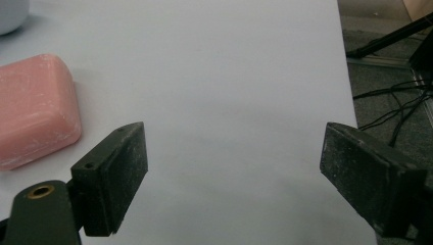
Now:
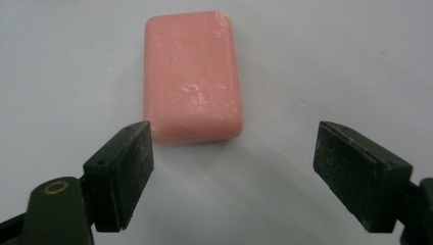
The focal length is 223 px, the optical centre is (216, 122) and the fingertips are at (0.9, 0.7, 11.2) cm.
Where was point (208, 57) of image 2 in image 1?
[30, 80]
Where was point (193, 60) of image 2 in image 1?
[15, 86]
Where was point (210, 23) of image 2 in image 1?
[35, 61]
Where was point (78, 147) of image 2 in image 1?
out of view
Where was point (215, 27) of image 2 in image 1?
[39, 62]
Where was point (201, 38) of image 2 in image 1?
[25, 71]
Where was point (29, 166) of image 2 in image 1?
out of view
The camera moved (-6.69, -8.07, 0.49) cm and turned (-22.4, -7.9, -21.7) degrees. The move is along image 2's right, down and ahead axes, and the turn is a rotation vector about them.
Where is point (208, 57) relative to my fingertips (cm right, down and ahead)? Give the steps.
In image 1: (30, 80)
Lens distortion: small
Without the rotation = (30, 80) rotated by (22.4, 7.9, 21.7) degrees = (90, -85)
Parallax in y = -85 - 57 = -142 px
Pixels from centre = -85 - 122 = -207 px
Depth = (focal length * move down - pixels from centre * move ahead) / parallax = (223 * (-8.07) - (-207) * 0.49) / (-142) = (-1799.61 - (-101.43)) / (-142) = -1698.18 / (-142) = 12.0 cm
Right of the camera = (x - centre x) * depth / focal length = (208 - 216) * 12.0 / 223 = -0.4 cm
Down from the camera = (y - centre y) * depth / focal length = (57 - 122) * 12.0 / 223 = -3.5 cm
Offset = (right, down, depth) - fingertips = (-0.4, -3.5, 12.0) - (0.9, 0.7, 11.2) = (-1.3, -4.2, 0.8) cm
Between the fingers? no
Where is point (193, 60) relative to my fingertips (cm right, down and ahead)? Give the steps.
In image 1: (15, 86)
Lens distortion: small
Without the rotation = (15, 86) rotated by (22.4, 7.9, 21.7) degrees = (75, -83)
Parallax in y = -83 - 60 = -143 px
Pixels from centre = -83 - 122 = -205 px
Depth = (focal length * move down - pixels from centre * move ahead) / parallax = (223 * (-8.07) - (-205) * 0.49) / (-143) = (-1799.61 - (-100.45)) / (-143) = -1699.16 / (-143) = 11.9 cm
Right of the camera = (x - centre x) * depth / focal length = (193 - 216) * 11.9 / 223 = -1.2 cm
Down from the camera = (y - centre y) * depth / focal length = (60 - 122) * 11.9 / 223 = -3.3 cm
Offset = (right, down, depth) - fingertips = (-1.2, -3.3, 11.9) - (0.9, 0.7, 11.2) = (-2.1, -4.0, 0.7) cm
Between the fingers? no
